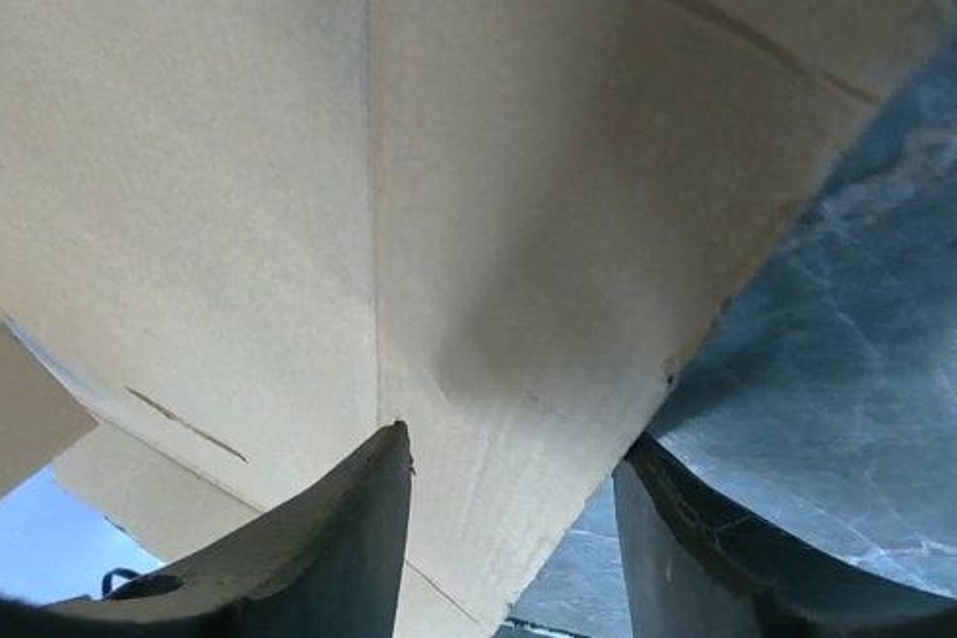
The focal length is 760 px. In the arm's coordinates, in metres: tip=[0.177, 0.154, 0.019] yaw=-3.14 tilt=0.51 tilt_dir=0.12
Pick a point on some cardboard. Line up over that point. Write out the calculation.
Cardboard: at (301, 171)
Going straight down, the gripper lands at: (535, 406)
Gap right in the picture ≈ -0.047 m
Gap up in the picture ≈ 0.043 m
Picture right, in the arm's axes = (cos(yaw), sin(yaw)) = (cos(-3.14), sin(-3.14)) = (-1.000, -0.002)
Picture up, in the arm's axes = (-sin(yaw), cos(yaw)) = (0.002, -1.000)
Move = gap right · picture right + gap up · picture up = -0.047 · (-1.000, -0.002) + 0.043 · (0.002, -1.000) = (0.047, -0.043) m
Goal = tip + move = (0.177, 0.154) + (0.047, -0.043) = (0.224, 0.111) m
Distance to move = √(0.047² + (-0.043)²) = 0.064 m
Lined up before moving (within 0.02 m)? 0.064 ≥ 0.02, so no
